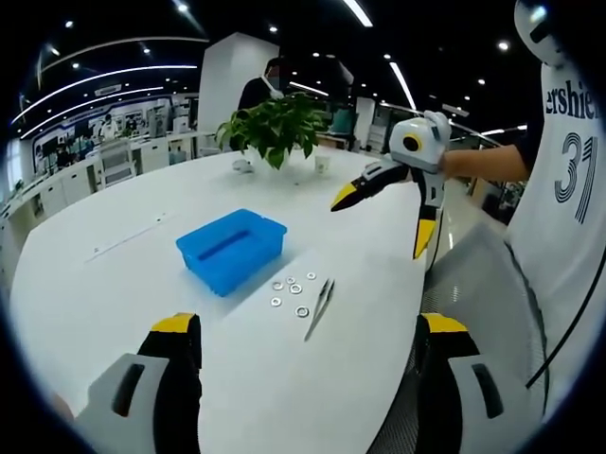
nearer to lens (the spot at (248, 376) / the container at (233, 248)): spot at (248, 376)
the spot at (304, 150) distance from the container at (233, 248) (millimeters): 478
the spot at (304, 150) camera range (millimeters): 692
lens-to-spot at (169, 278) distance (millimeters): 274
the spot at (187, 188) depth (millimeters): 610
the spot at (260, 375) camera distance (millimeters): 175
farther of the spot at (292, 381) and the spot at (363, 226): spot at (363, 226)
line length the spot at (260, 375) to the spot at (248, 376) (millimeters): 14
